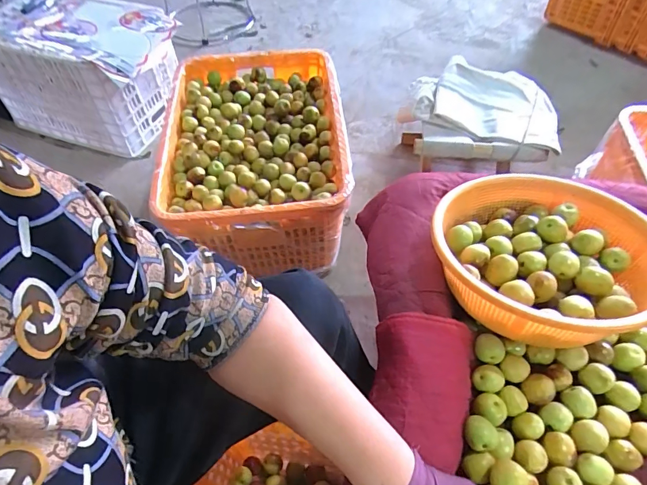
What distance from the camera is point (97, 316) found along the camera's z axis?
0.741 feet

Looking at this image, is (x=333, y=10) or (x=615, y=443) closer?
(x=615, y=443)

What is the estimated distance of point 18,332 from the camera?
178mm

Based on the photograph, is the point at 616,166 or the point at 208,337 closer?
the point at 208,337

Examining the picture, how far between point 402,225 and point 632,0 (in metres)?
1.41

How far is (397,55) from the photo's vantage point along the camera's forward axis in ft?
5.12

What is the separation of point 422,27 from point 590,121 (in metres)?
0.73

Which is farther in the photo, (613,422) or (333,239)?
(333,239)

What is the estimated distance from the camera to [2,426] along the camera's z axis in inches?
6.66

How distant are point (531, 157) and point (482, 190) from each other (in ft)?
1.54

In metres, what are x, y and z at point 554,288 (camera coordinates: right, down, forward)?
(0.270, 0.056, 0.488)

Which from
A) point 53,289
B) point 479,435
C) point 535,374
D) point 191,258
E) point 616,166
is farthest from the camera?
point 616,166

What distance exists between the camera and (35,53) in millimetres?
1102

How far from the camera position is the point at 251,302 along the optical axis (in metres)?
0.34

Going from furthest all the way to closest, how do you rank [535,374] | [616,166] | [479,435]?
[616,166], [535,374], [479,435]

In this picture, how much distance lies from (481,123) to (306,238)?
516mm

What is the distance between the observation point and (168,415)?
0.40 metres

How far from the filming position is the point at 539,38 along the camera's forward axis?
5.422 feet

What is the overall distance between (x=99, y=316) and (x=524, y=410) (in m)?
0.45

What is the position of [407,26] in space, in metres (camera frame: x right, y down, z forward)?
(0.320, -0.830, 1.667)

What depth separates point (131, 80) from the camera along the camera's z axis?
110.4 centimetres

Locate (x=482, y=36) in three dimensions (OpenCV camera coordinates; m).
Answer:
(0.612, -0.790, 1.675)

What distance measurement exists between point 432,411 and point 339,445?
0.14m
